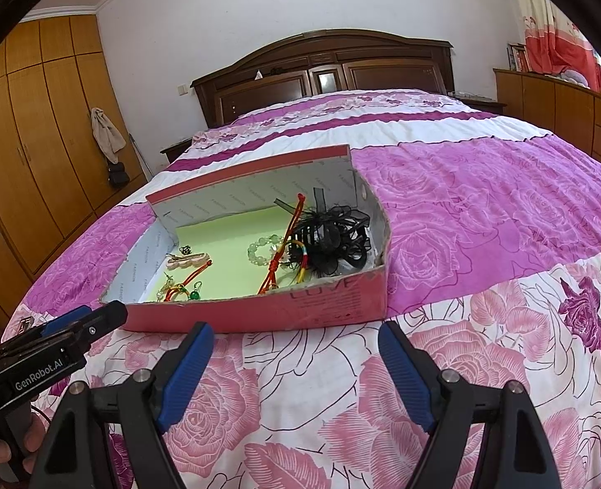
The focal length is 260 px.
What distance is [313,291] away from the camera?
157 millimetres

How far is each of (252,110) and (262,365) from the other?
189.2 cm

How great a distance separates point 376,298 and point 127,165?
253.7 cm

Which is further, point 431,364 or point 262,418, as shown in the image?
point 262,418

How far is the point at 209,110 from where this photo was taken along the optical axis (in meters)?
1.779

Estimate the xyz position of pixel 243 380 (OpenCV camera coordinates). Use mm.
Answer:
(-40, 97, 160)

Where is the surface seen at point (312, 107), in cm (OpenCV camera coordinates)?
(7.1, -76.4, 127.5)

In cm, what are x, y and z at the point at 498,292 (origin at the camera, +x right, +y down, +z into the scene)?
(15.7, 3.5, 15.3)

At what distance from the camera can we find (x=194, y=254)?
0.310 metres

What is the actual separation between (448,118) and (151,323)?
0.973 m

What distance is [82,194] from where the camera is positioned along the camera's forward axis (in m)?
1.439

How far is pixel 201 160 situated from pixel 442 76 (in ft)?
6.086

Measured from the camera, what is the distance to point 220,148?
101.4 cm

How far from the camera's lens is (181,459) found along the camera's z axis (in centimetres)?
10.9

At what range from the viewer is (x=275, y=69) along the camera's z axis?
1.579 m

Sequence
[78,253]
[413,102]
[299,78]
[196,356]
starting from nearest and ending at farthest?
[196,356] → [78,253] → [413,102] → [299,78]

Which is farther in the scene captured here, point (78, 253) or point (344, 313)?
point (78, 253)

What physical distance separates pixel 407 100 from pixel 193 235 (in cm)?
129.9

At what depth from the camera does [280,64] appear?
1.554m

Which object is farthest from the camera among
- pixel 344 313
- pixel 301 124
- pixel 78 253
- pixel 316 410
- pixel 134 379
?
pixel 301 124

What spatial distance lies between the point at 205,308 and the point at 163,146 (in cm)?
240.1

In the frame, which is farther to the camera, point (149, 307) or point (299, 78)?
point (299, 78)

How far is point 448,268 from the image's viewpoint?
0.622ft
